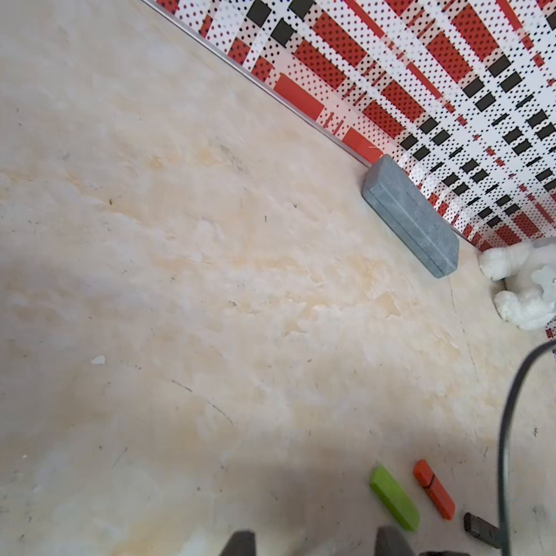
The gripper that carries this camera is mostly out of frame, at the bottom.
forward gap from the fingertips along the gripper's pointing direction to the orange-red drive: 20cm.
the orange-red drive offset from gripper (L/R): Right 10cm.
